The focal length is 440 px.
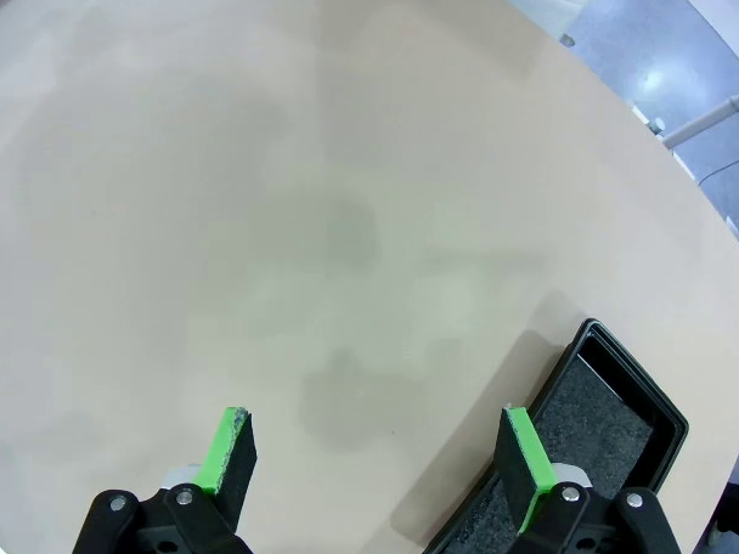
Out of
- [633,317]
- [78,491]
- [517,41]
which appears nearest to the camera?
[78,491]

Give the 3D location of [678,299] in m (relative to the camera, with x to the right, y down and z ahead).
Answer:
(0.258, 0.017, 0.302)

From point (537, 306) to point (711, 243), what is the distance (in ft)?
0.729

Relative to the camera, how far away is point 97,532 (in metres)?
0.067

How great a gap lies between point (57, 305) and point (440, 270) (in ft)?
0.790

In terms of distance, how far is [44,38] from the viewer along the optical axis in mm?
246

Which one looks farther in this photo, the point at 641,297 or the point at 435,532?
the point at 641,297

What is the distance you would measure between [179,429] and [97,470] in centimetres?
6.3

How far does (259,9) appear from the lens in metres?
0.280

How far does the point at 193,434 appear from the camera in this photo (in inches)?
8.87

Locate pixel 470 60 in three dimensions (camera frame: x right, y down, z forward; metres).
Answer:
(0.078, -0.167, 0.303)

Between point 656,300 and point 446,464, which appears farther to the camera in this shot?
point 656,300

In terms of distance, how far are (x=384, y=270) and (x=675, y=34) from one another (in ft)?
6.501

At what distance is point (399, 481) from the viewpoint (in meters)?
0.241

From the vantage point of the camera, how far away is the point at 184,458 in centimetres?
22.1

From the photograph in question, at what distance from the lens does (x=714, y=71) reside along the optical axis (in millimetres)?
1357

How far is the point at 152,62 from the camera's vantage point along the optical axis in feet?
0.849

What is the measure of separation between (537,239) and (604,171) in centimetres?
9.6

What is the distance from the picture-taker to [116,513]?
0.074 metres

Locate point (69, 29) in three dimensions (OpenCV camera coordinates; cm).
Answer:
(-23.9, -20.1, 25.2)

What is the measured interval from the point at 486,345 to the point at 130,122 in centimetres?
27.4

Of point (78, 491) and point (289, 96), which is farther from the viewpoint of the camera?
point (289, 96)

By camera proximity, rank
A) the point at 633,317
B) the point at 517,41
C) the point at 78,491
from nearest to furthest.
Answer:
the point at 78,491 → the point at 633,317 → the point at 517,41
